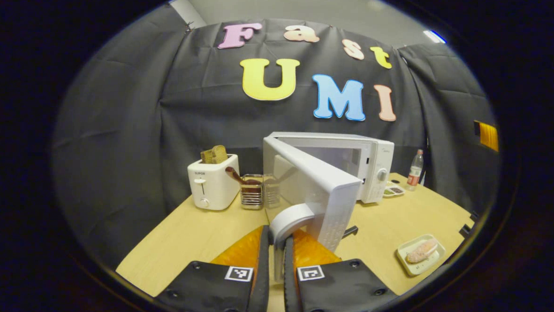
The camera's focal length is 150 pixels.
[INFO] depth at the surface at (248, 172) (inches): 33.6
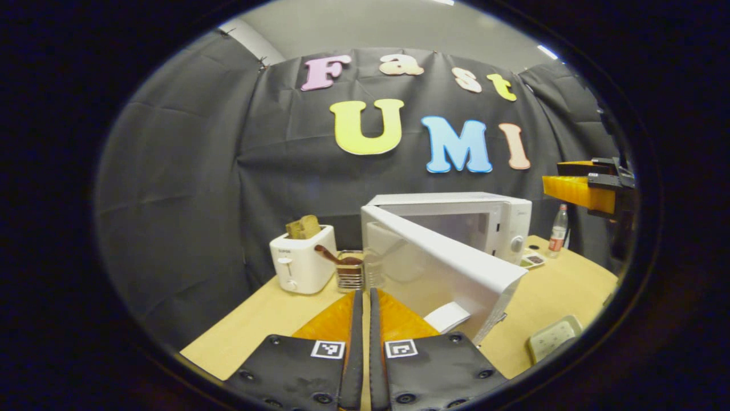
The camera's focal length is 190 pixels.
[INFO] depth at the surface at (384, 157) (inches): 31.5
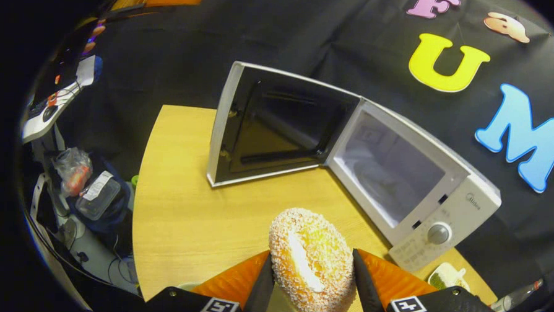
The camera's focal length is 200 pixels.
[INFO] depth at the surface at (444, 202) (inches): 8.5
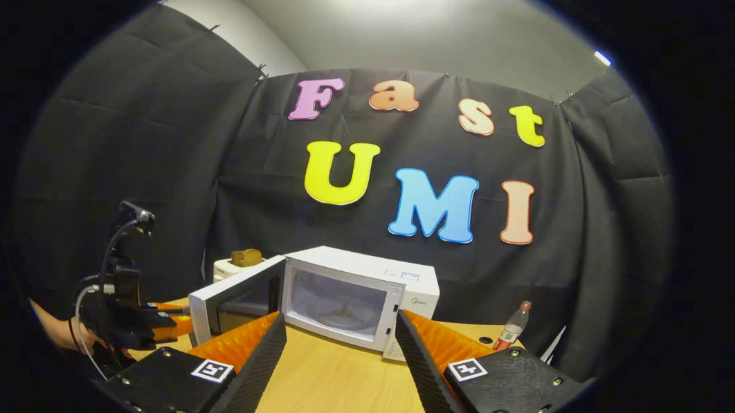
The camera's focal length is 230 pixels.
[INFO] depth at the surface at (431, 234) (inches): 33.4
